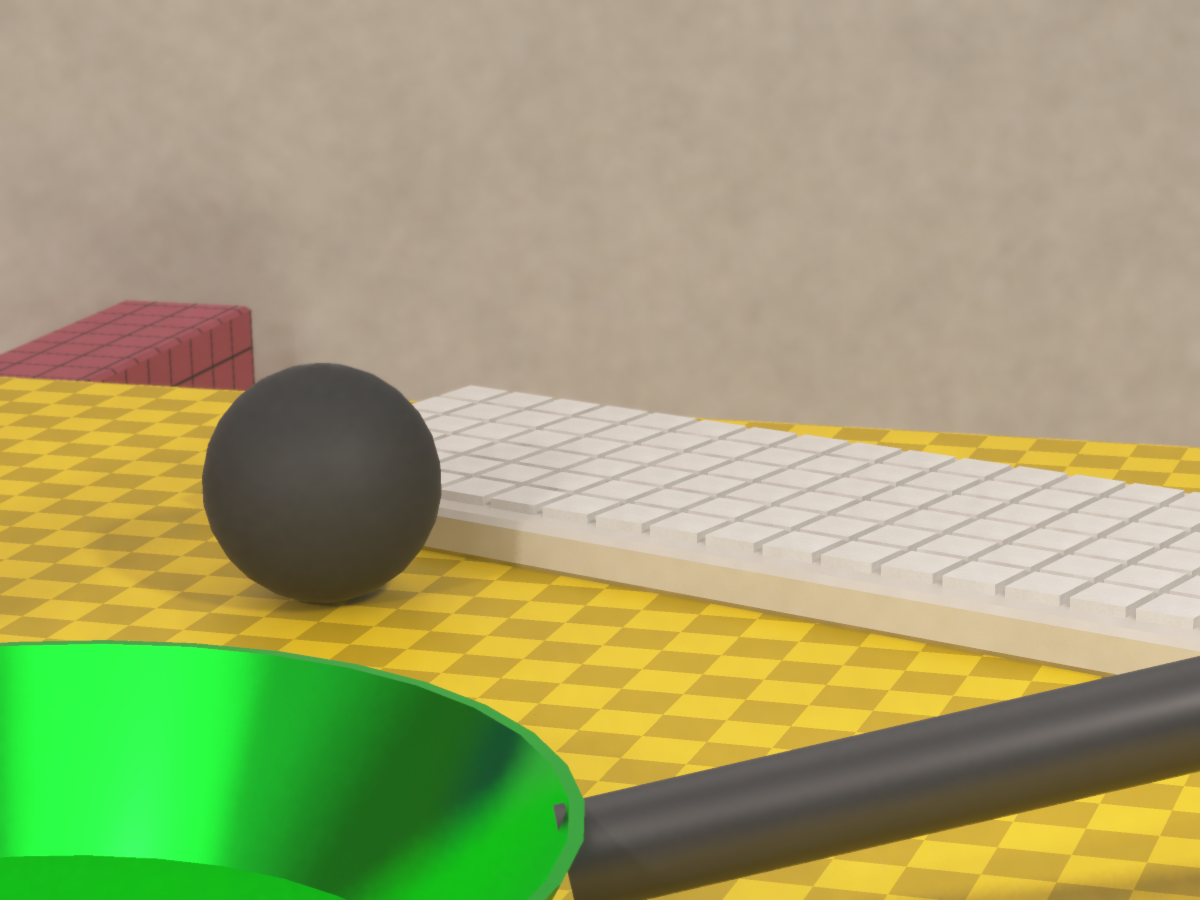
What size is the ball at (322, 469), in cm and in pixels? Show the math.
Actual size ≈ 6.6 cm
Edges: (322, 363), (322, 602)
Size in pixels = 602 − 363 = 239 px
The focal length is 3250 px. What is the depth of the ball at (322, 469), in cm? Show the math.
Distance = focal length × actual size / size in pixels = 3250 × 6.6 / 239 = 89.7 cm
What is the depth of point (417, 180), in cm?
299.8
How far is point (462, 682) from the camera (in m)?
0.84
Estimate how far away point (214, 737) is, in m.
0.72
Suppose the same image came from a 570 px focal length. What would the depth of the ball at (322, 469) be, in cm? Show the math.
Distance = focal length × actual size / size in pixels = 570 × 6.6 / 239 = 15.7 cm
